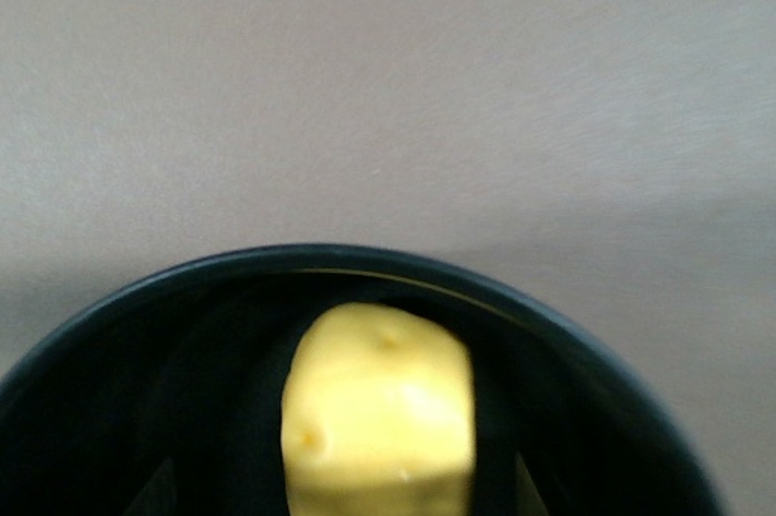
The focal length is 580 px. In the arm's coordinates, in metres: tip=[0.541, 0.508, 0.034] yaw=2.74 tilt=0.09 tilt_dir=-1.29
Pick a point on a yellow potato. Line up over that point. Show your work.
Yellow potato: pixel (378, 453)
Where the gripper would land: (346, 464)
Error right in the picture ≈ 0.011 m
Error up in the picture ≈ 0.010 m
Picture right, in the arm's axes = (cos(yaw), sin(yaw)) = (cos(2.74), sin(2.74)) = (-0.920, 0.391)
Picture up, in the arm's axes = (-sin(yaw), cos(yaw)) = (-0.391, -0.920)
Move = error right × picture right + error up × picture up = 0.011 × (-0.920, 0.391) + 0.010 × (-0.391, -0.920) = (-0.014, -0.005) m
New position = tip + move = (0.541, 0.508) + (-0.014, -0.005) = (0.527, 0.503) m
Length of the move = √((-0.014)² + (-0.005)²) = 0.015 m
Lined up before the move (within 0.02 m)? 0.015 < 0.02, so yes
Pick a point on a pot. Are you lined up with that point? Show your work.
Pot: pixel (98, 342)
Where the gripper would land: (346, 464)
Error right in the picture ≈ -0.069 m
Error up in the picture ≈ 0.035 m
Picture right, in the arm's axes = (cos(yaw), sin(yaw)) = (cos(2.74), sin(2.74)) = (-0.920, 0.391)
Picture up, in the arm's axes = (-sin(yaw), cos(yaw)) = (-0.391, -0.920)
Move = error right × picture right + error up × picture up = -0.069 × (-0.920, 0.391) + 0.035 × (-0.391, -0.920) = (0.050, -0.059) m
New position = tip + move = (0.541, 0.508) + (0.050, -0.059) = (0.591, 0.449) m
Length of the move = √(0.050² + (-0.059)²) = 0.077 m
Lined up (within 0.02 m)? 0.077 ≥ 0.02, so no
